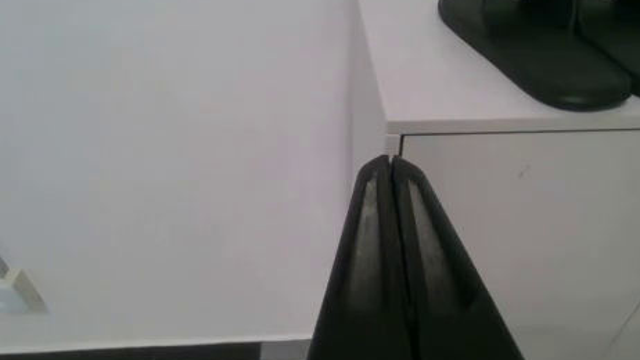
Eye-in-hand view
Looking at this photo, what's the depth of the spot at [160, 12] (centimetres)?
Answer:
Around 46.6 centimetres.
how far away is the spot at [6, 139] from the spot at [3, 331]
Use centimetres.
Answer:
Estimated: 42.1 centimetres.
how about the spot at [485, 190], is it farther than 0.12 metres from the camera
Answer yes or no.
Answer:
Yes
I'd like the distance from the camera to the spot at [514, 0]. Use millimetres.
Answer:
Approximately 345 millimetres.
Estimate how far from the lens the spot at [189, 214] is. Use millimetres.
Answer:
629 millimetres.
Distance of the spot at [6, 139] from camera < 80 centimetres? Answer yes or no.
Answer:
Yes
